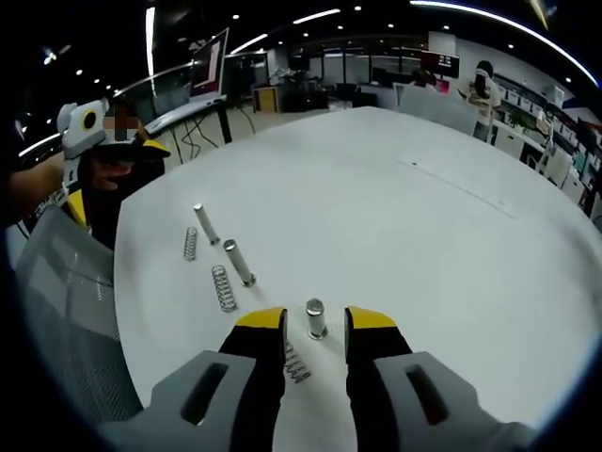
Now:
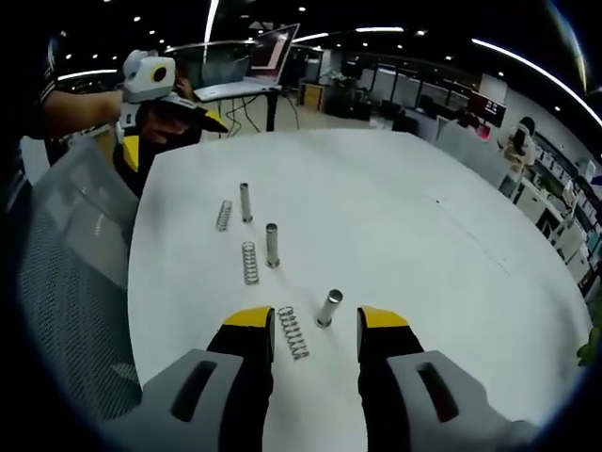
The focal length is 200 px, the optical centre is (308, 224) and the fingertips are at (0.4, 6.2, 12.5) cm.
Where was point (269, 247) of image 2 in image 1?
[236, 265]
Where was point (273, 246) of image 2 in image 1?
[240, 263]
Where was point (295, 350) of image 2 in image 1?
[294, 374]
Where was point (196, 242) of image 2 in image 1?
[169, 280]
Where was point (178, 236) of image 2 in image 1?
[152, 279]
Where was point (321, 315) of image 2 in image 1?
[312, 327]
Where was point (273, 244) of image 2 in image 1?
[239, 261]
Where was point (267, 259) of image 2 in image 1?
[241, 278]
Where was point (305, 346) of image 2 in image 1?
[303, 366]
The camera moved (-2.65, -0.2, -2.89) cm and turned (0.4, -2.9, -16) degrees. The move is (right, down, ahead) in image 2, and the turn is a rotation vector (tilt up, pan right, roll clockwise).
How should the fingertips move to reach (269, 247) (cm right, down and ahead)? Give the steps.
Match in image 1: (236, 265)
Lens distortion: too large to triangulate
Estimated depth ≈ 20.5 cm
Right of the camera = (x - centre x) * depth / focal length = (269 - 308) * 20.5 / 200 = -4.0 cm
Down from the camera = (y - centre y) * depth / focal length = (247 - 224) * 20.5 / 200 = 2.4 cm
Offset = (right, down, depth) - fingertips = (-4.0, 2.4, 20.5) - (0.4, 6.2, 12.5) = (-4.4, -3.8, 8.0) cm
If I closed now, would that point be between the fingertips? no
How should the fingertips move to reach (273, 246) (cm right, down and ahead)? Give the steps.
Match in image 1: (240, 263)
Lens distortion: too large to triangulate
Estimated depth ≈ 20.3 cm
Right of the camera = (x - centre x) * depth / focal length = (273 - 308) * 20.3 / 200 = -3.6 cm
Down from the camera = (y - centre y) * depth / focal length = (246 - 224) * 20.3 / 200 = 2.2 cm
Offset = (right, down, depth) - fingertips = (-3.6, 2.2, 20.3) - (0.4, 6.2, 12.5) = (-4.0, -4.0, 7.8) cm
If I closed now, would that point be between the fingertips? no
